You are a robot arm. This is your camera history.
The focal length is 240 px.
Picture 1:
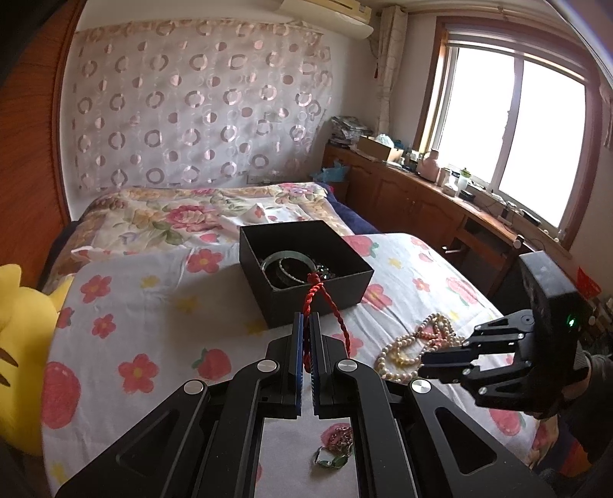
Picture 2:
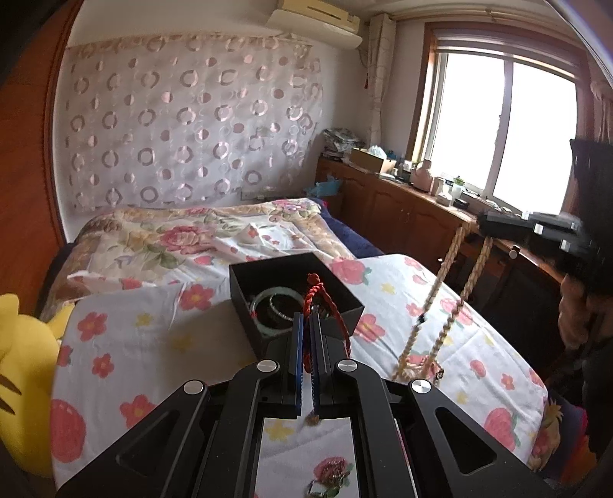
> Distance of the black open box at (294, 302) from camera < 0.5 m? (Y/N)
Y.
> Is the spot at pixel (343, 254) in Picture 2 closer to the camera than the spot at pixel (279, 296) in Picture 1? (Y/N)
N.
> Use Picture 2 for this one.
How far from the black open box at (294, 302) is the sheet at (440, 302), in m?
0.281 m.
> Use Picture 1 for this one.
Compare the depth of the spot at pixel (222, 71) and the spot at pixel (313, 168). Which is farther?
The spot at pixel (313, 168).
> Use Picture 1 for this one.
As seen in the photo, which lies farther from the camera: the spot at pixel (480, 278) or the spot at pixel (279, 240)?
The spot at pixel (480, 278).
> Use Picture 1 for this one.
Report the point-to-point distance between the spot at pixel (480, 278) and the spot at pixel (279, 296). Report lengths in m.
1.423 m.
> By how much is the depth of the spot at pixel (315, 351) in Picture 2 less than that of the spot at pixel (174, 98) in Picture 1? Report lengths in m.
1.180 m.
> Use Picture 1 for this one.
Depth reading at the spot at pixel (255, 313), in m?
0.259 m.
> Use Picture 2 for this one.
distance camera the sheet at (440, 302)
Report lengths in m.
0.388 m.
